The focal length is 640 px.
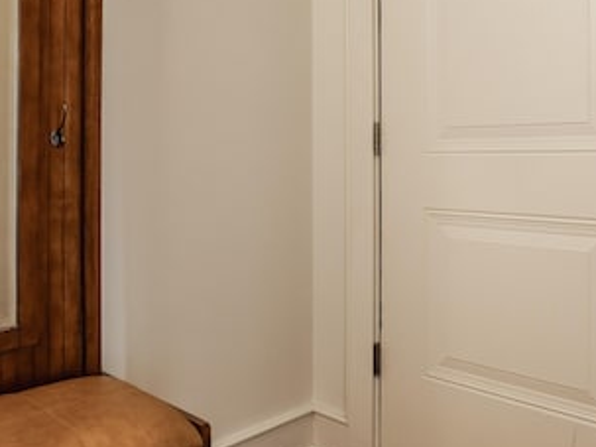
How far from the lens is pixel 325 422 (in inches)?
90.1

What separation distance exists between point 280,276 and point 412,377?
1.71 ft

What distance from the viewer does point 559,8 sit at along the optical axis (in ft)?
5.35

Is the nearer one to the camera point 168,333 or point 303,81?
point 168,333

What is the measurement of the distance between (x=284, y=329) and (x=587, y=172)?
1.08 meters

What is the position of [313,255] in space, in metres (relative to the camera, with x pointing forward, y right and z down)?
(2.27, 0.05, 0.11)

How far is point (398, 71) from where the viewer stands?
198 cm

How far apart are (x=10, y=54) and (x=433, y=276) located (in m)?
1.33

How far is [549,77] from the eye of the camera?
1.67 metres

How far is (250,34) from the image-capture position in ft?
6.47

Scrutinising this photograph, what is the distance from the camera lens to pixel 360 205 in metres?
2.11

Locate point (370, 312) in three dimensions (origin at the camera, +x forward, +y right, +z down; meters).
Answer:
(2.13, 0.24, 0.28)

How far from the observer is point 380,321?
2119 millimetres

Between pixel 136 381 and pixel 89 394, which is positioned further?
pixel 136 381

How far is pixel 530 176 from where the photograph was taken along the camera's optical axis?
1.74m

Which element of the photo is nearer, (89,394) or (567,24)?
(89,394)

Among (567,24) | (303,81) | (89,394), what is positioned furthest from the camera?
(303,81)

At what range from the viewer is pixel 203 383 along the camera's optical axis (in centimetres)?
195

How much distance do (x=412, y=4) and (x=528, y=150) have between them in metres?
0.58

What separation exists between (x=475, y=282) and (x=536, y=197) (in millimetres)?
311

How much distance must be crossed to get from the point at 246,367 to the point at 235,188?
22.6 inches

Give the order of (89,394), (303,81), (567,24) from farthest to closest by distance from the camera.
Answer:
(303,81) > (567,24) > (89,394)

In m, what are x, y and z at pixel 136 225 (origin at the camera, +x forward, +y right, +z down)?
(1.74, -0.44, 0.00)
